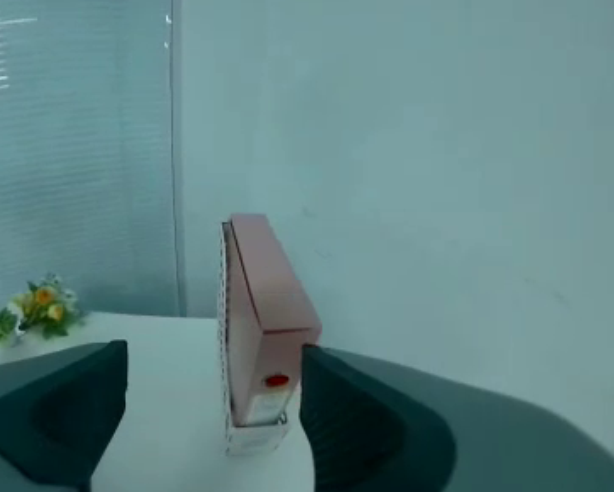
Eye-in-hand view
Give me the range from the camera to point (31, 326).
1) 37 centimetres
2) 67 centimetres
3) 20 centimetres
1
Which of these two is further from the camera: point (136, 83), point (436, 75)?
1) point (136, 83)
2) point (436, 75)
1
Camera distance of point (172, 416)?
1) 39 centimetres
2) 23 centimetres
1
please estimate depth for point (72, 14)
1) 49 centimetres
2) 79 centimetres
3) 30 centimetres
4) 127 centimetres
3
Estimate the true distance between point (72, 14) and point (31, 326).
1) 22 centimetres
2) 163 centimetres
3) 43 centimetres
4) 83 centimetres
4
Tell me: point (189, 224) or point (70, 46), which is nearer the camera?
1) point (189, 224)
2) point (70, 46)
2
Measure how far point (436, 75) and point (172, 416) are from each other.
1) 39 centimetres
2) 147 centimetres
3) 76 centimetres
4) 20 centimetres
3
